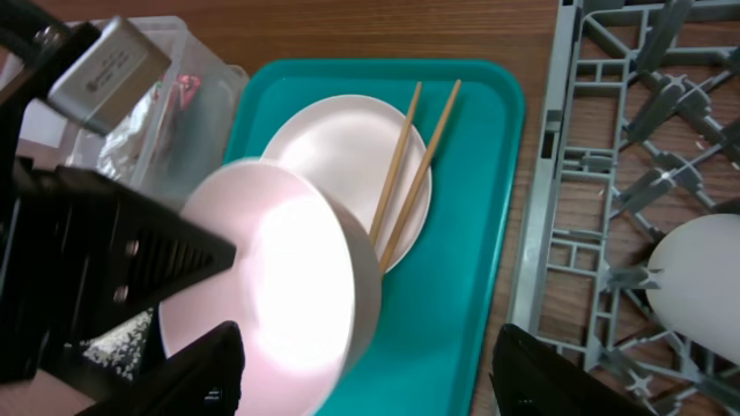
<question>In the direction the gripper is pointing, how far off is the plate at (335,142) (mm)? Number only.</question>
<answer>294</answer>
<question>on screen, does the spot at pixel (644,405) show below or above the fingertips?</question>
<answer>below</answer>
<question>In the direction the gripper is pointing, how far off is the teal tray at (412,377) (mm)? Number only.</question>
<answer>151</answer>
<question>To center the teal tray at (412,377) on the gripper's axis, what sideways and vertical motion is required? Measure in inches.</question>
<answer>1.4 to the right and 7.3 down</answer>
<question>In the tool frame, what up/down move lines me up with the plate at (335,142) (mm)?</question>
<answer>26 down</answer>
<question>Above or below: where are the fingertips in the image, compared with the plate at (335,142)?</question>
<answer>below</answer>
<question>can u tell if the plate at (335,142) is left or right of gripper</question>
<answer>left</answer>
